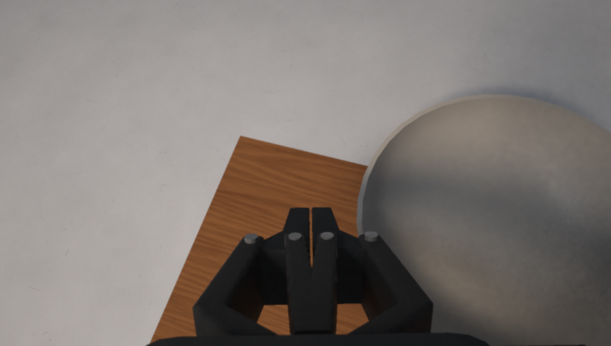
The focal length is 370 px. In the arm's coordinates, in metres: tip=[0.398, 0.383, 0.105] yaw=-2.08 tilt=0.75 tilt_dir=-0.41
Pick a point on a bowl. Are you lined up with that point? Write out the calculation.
Bowl: at (499, 218)
Where the gripper would land if lowered straight down: (324, 269)
Offset right in the picture: about 0.117 m
Offset up in the picture: about 0.029 m
Picture right, in the arm's axes = (cos(yaw), sin(yaw)) = (cos(-2.08), sin(-2.08)) = (-0.487, -0.873)
Picture up, in the arm's axes = (-sin(yaw), cos(yaw)) = (0.873, -0.487)
Move = offset right * picture right + offset up * picture up = 0.117 * (-0.487, -0.873) + 0.029 * (0.873, -0.487) = (-0.032, -0.116) m
Goal = tip + move = (0.398, 0.383) + (-0.032, -0.116) = (0.366, 0.267) m
Length of the move = sqrt((-0.032)^2 + (-0.116)^2) = 0.120 m
Lined up (within 0.02 m)? 0.120 >= 0.02, so no
